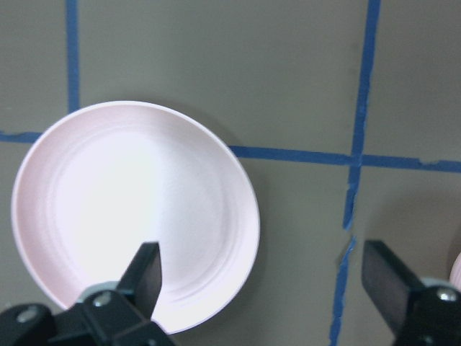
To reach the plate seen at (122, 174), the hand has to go left.
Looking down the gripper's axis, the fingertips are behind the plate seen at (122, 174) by 13 centimeters.
